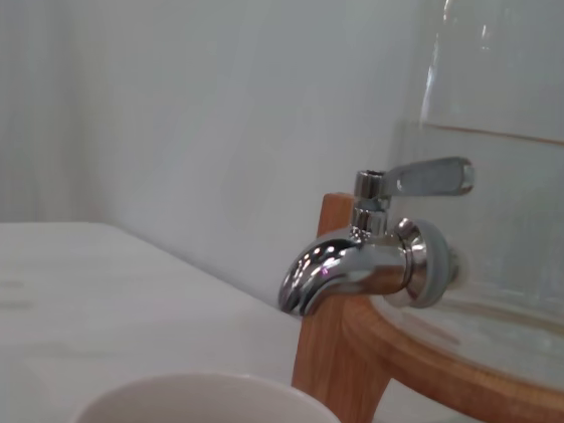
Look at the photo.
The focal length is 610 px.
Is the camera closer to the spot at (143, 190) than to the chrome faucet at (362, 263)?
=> nope
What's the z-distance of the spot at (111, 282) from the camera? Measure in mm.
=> 551 mm
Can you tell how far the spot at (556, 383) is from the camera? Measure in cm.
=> 20.2 cm
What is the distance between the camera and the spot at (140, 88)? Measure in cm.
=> 72.0 cm
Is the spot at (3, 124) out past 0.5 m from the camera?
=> yep
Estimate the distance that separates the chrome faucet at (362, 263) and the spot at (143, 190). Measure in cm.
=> 54.4 cm
